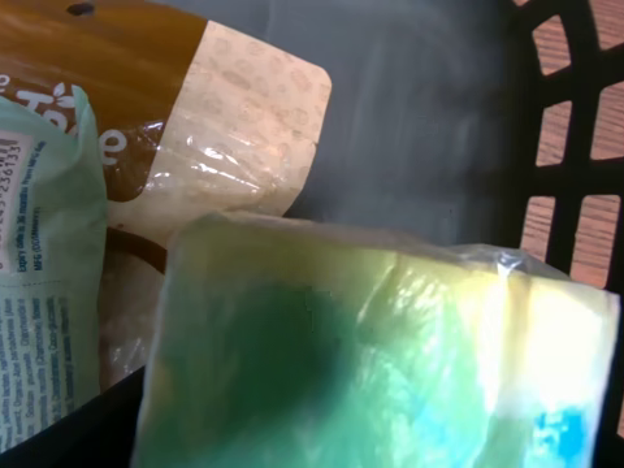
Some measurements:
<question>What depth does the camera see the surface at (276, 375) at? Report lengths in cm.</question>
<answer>approx. 6.0 cm</answer>
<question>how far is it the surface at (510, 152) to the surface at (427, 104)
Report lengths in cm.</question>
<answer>approx. 3.6 cm</answer>
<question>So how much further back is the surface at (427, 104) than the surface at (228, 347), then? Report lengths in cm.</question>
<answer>approx. 9.4 cm</answer>
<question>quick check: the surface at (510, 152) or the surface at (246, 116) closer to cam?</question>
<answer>the surface at (246, 116)</answer>
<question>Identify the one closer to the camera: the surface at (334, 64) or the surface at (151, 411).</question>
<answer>the surface at (151, 411)</answer>
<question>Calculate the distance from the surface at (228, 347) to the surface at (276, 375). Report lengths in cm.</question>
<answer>approx. 0.8 cm</answer>
